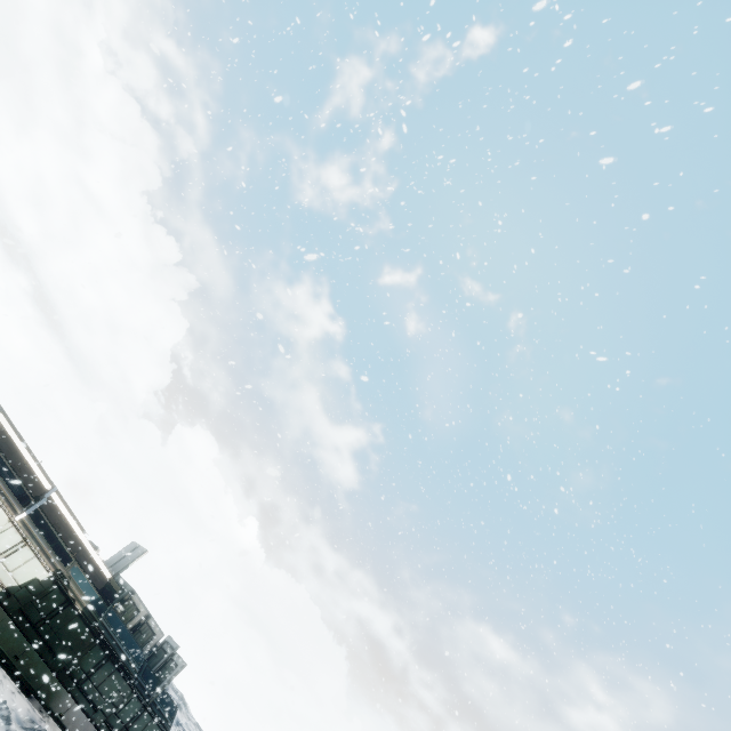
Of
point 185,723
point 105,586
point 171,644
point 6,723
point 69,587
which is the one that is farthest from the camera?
point 185,723

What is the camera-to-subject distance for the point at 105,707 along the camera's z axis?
18.0 metres

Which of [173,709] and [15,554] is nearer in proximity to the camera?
[15,554]

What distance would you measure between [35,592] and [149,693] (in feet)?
28.1

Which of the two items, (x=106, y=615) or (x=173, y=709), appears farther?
(x=173, y=709)

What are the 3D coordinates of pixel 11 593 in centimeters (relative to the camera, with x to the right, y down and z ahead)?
(-1578, 1017, 1631)

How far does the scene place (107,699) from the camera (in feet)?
59.3

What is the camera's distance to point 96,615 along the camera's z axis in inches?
738

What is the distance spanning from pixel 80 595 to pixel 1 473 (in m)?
11.0

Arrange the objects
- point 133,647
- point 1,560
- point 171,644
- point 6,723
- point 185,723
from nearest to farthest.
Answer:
point 6,723 → point 1,560 → point 133,647 → point 171,644 → point 185,723

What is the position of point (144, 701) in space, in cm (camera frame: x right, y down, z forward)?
(-1154, 1756, 1908)

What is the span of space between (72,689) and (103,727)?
262cm

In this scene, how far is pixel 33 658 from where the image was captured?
649 inches

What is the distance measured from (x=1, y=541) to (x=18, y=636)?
168 inches

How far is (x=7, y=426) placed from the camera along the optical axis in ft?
63.1

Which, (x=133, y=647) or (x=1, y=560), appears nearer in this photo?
(x=1, y=560)

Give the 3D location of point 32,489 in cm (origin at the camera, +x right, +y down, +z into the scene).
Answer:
(-1725, 642, 1894)

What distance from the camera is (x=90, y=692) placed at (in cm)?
1767

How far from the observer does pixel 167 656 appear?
2202 centimetres

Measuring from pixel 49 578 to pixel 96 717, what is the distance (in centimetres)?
726

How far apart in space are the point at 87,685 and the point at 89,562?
18.3 feet

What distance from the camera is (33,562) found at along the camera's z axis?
55.6ft

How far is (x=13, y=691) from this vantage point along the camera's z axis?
15.4 metres
